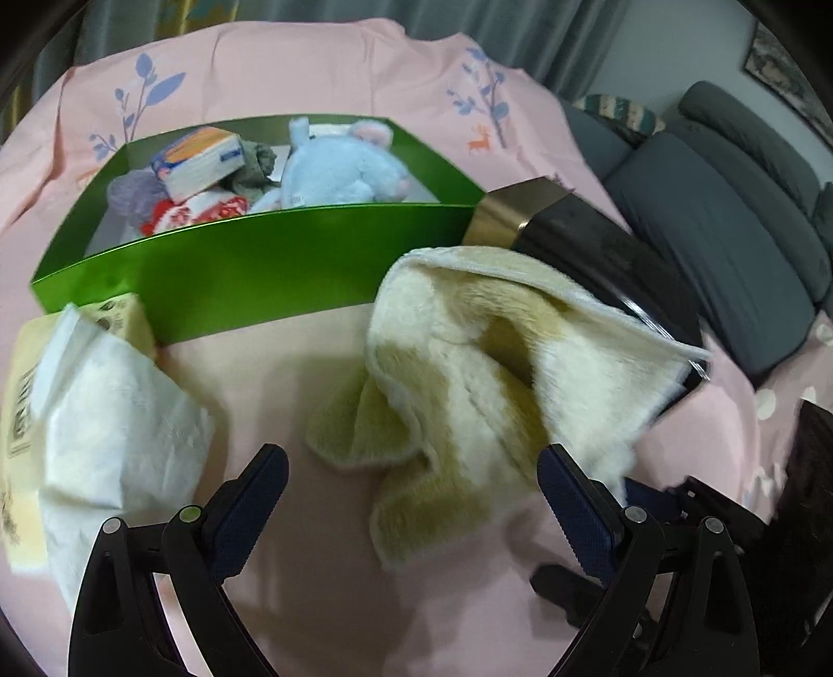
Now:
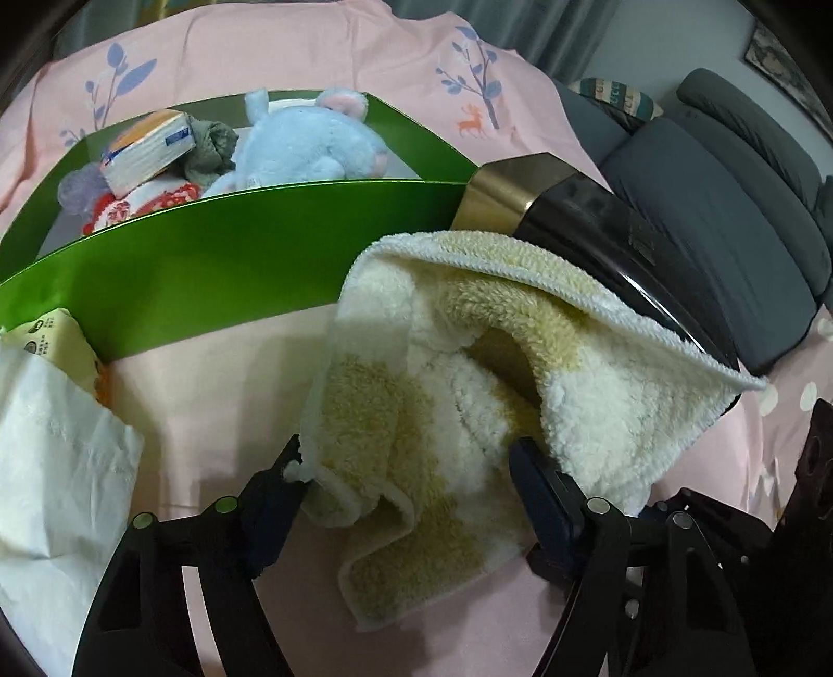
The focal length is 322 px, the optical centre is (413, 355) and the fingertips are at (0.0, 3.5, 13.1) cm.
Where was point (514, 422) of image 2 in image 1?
[512, 399]
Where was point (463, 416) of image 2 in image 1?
[471, 395]
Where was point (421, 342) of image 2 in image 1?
[440, 335]
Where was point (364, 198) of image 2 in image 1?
[392, 218]
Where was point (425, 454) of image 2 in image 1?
[441, 425]
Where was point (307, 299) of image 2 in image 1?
[344, 298]
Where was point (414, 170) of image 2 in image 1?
[432, 193]
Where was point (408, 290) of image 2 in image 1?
[430, 291]
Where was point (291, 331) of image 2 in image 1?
[331, 324]
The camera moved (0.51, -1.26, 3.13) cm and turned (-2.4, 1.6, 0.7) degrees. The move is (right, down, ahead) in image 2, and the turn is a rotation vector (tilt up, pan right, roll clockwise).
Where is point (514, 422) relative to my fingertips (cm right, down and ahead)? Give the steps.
Match in image 1: (512, 399)
Lens distortion: small
Corrected for the turn = (512, 399) rotated by (2.4, -1.6, -0.7) degrees = (502, 384)
Disparity in y = 384 − 422 = -38 px
Pixels from centre = 384 − 355 = 29 px
Depth = (focal length × move down − pixels from centre × move ahead) ÷ disparity = (322 × (-1.26) − 29 × 3.13) ÷ (-38) = (-405.72 − 90.77) ÷ (-38) = -496.49 ÷ (-38) = 13.1 cm
Right of the camera ≈ 4.3 cm
Down from the camera ≈ 2.9 cm
Offset = (right, down, depth) − fingertips = (4.3, 2.9, 13.1) − (0.0, 3.5, 13.1) = (4.3, -0.6, 0.0) cm
Between the fingers? maybe
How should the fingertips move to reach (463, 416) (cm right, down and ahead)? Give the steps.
Match in image 1: (471, 395)
Lens distortion: small
Corrected for the turn = (471, 395) rotated by (2.4, -1.6, -0.7) degrees = (462, 381)
Disparity in y = 381 − 416 = -35 px
Pixels from centre = 381 − 355 = 26 px
Depth = (focal length × move down − pixels from centre × move ahead) ÷ disparity = (322 × (-1.26) − 26 × 3.13) ÷ (-35) = (-405.72 − 81.38) ÷ (-35) = -487.1 ÷ (-35) = 13.9 cm
Right of the camera = (x − centre x) × depth ÷ focal length = (463 − 413) × 13.9 ÷ 322 = 2.2 cm
Down from the camera = (y − centre y) × depth ÷ focal length = (416 − 355) × 13.9 ÷ 322 = 2.6 cm
Offset = (right, down, depth) − fingertips = (2.2, 2.6, 13.9) − (0.0, 3.5, 13.1) = (2.2, -0.9, 0.8) cm
Between the fingers? maybe
